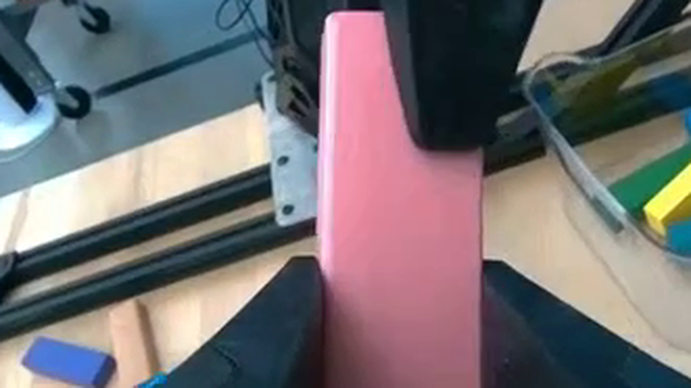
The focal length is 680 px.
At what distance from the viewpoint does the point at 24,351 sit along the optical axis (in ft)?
1.737

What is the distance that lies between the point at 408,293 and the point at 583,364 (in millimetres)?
34

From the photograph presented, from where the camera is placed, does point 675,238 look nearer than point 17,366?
Yes

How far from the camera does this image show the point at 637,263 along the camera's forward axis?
1.350 feet

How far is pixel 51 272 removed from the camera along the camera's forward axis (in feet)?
1.890

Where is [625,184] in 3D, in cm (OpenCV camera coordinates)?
(17.8, -0.6, 43.1)

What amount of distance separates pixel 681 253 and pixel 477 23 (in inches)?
13.72

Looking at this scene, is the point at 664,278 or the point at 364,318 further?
the point at 664,278

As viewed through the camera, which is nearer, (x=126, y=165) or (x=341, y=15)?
(x=341, y=15)

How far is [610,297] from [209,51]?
7.065ft

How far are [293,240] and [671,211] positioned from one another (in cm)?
25.9

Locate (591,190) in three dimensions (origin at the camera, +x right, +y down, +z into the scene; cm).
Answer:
(13.0, -0.2, 35.8)

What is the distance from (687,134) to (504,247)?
14.9cm

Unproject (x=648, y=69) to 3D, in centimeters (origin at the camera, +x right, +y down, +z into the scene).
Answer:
(20.7, -8.5, 46.0)

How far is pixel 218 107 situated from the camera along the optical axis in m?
2.151

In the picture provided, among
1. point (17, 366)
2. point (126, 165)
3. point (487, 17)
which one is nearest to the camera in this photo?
point (487, 17)

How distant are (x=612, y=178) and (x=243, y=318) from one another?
423 millimetres

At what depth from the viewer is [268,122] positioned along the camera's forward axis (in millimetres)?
578

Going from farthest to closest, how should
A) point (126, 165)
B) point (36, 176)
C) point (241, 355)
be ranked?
point (36, 176)
point (126, 165)
point (241, 355)

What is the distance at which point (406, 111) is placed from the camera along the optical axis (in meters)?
0.103

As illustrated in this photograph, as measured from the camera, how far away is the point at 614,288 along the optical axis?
1.332 ft

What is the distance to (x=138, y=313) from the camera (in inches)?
19.84

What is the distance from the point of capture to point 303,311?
0.085 meters
